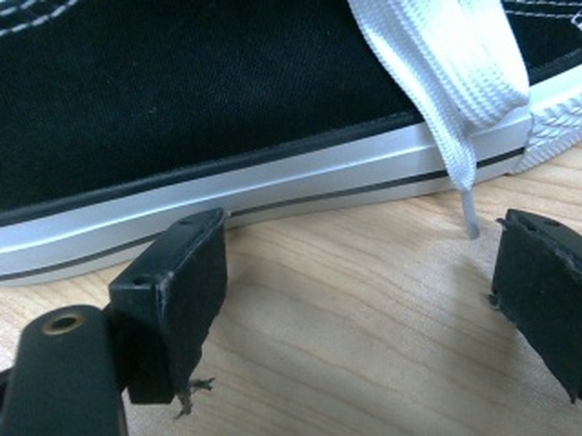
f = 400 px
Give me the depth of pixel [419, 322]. 102 mm
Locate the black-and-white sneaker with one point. [208, 117]
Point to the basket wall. basket wall not visible
